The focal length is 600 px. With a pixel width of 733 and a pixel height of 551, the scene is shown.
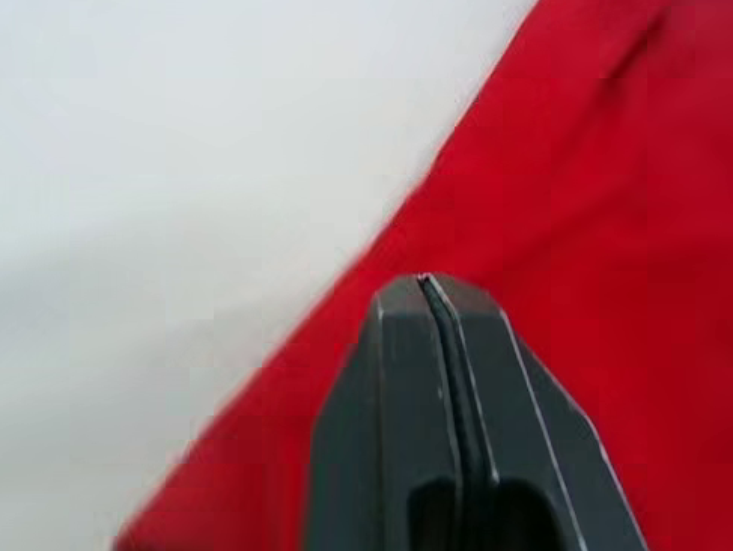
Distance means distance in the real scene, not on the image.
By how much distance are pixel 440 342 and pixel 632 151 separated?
12.1 cm

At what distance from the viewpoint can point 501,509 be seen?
60 mm

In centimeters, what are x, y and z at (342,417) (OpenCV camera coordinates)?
(-0.3, 1.5, 6.4)

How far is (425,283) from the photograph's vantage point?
81 mm

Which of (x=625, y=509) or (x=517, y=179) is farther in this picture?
(x=517, y=179)

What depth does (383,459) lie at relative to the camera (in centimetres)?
5.7

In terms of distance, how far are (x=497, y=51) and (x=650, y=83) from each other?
0.049 metres

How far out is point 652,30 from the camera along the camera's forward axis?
0.623ft

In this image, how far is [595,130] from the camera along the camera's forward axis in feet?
0.535

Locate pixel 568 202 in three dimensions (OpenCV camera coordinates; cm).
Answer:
(5.0, -1.8, 14.6)

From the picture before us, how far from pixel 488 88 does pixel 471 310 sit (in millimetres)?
116

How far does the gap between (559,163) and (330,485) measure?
0.391ft

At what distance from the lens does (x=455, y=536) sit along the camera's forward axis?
62 millimetres

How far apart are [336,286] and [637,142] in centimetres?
9.9

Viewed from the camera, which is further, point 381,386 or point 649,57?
point 649,57

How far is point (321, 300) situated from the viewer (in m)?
0.127

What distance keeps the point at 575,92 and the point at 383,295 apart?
0.122 metres

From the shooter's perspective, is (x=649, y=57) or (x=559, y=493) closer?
(x=559, y=493)

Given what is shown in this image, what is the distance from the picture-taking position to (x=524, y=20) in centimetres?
18.8

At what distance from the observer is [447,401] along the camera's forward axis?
0.062m

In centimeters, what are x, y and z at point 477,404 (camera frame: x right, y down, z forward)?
(1.2, 1.3, 6.2)
